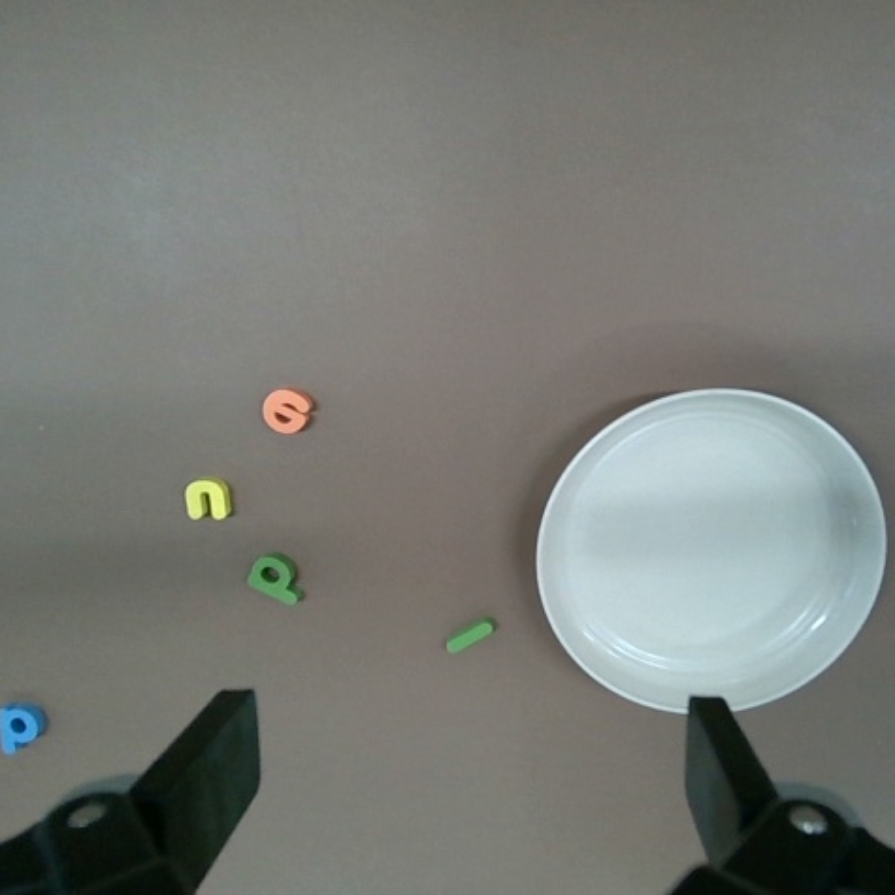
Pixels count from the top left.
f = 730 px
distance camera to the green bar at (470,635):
449 millimetres
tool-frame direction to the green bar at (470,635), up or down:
Down
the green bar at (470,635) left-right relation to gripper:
Left
